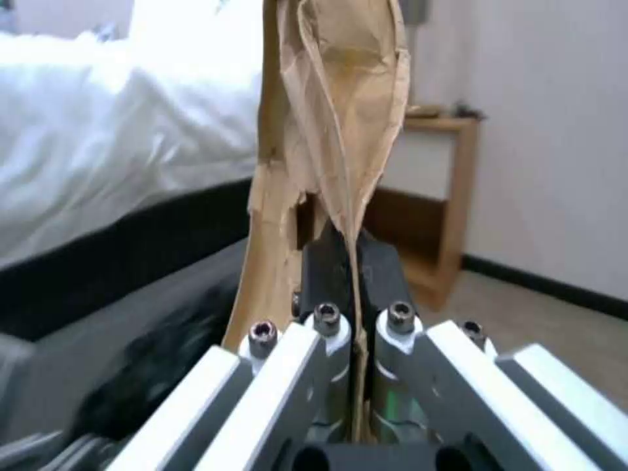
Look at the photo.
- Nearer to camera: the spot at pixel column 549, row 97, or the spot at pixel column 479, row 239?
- The spot at pixel column 549, row 97
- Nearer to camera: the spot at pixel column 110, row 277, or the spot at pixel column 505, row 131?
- The spot at pixel column 110, row 277
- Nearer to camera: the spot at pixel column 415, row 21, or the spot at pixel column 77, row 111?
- The spot at pixel column 77, row 111
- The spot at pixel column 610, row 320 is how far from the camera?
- 953 mm
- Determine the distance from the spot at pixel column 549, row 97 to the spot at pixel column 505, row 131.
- 135 mm
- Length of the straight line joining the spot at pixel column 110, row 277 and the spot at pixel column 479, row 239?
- 1165 mm
